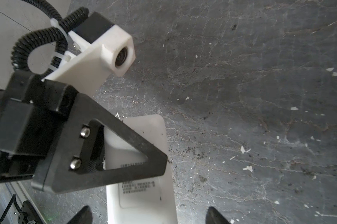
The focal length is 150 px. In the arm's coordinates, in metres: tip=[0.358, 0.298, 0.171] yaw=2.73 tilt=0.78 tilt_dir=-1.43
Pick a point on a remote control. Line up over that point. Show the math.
Remote control: pixel (141, 213)
Going straight down, the gripper lands at: (158, 205)
Error right in the image: about -0.012 m
Error up in the image: about -0.005 m
Image right, in the arm's axes = (cos(yaw), sin(yaw)) = (cos(2.73), sin(2.73)) = (-0.916, 0.400)
Image up, in the arm's axes = (-sin(yaw), cos(yaw)) = (-0.400, -0.916)
Move = error right * image right + error up * image up = -0.012 * (-0.916, 0.400) + (-0.005) * (-0.400, -0.916) = (0.013, 0.000) m
Goal = tip + move = (0.358, 0.298) + (0.013, 0.000) = (0.371, 0.298) m
Length of the move = sqrt(0.013^2 + 0.000^2) = 0.013 m
Already lined up (within 0.02 m)? 0.013 < 0.02, so yes
